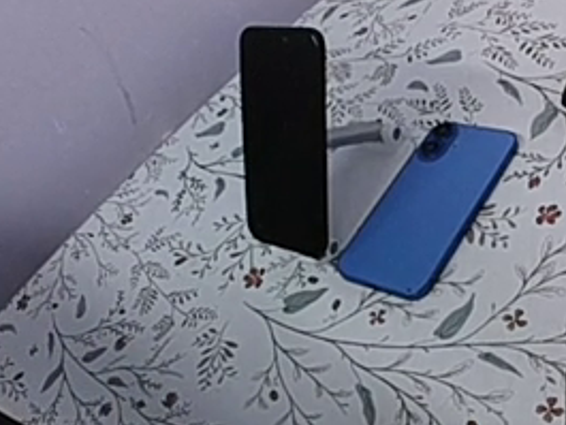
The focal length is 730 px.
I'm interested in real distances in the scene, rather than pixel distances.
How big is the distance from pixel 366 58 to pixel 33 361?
1.278 feet

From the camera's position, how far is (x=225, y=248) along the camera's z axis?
21.70 inches

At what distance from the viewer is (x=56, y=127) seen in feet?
2.334

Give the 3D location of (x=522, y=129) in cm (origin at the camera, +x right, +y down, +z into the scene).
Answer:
(16.8, -6.1, 49.5)

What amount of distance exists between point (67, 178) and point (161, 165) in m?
0.123

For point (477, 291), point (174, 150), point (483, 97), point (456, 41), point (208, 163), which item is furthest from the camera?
point (174, 150)

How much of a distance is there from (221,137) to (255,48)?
21.2 centimetres

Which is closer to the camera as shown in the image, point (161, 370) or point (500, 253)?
point (500, 253)

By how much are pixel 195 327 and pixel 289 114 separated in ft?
0.541

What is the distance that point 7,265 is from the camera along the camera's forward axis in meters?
0.719

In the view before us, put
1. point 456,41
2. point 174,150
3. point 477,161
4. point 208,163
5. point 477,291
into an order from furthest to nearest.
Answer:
point 174,150
point 208,163
point 456,41
point 477,161
point 477,291

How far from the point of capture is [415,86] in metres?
0.585

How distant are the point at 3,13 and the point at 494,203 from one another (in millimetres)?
479

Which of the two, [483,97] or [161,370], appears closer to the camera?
[161,370]

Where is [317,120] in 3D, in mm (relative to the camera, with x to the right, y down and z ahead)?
(20, -56, 442)

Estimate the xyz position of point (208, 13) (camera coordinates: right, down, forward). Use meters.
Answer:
(-0.084, -0.217, 0.778)

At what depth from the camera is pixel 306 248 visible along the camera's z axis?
0.477m

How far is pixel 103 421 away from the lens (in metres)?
0.488

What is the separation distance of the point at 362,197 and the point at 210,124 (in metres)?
0.224

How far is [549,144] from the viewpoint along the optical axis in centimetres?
47.2

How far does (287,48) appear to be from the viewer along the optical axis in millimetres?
440

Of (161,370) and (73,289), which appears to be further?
(73,289)

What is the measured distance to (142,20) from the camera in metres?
0.733
